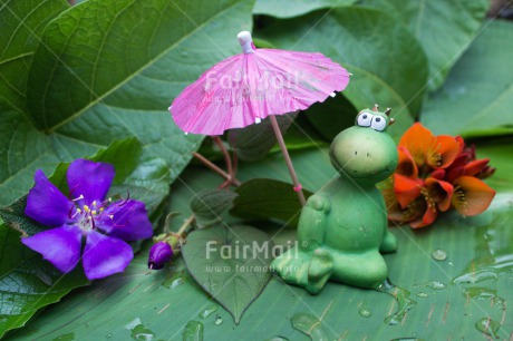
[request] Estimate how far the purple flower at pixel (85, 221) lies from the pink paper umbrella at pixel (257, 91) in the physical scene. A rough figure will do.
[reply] 124 millimetres
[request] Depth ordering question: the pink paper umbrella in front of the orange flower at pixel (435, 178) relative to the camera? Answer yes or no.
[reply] yes
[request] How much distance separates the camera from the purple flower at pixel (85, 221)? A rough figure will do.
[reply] 483 millimetres
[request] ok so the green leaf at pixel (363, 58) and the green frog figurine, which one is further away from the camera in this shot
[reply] the green leaf
